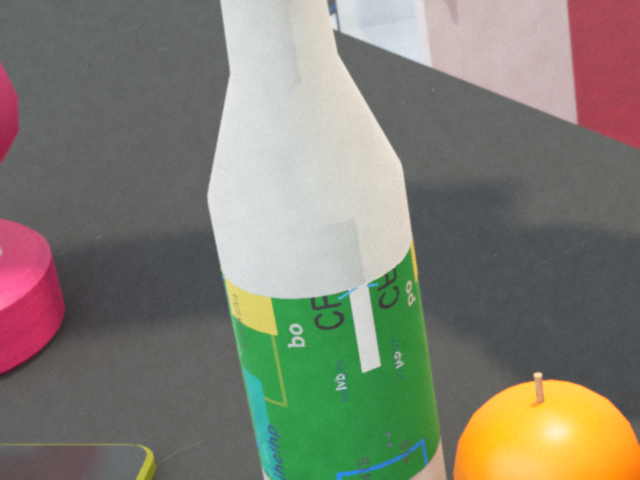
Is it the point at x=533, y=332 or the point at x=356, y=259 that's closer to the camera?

point at x=356, y=259

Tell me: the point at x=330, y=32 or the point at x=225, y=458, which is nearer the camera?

point at x=330, y=32

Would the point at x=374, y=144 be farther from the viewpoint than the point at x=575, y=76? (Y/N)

N.

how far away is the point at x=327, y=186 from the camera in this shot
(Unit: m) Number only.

0.508

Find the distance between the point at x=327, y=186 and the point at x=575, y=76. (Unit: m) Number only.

2.499

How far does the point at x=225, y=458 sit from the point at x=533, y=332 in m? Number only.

0.136

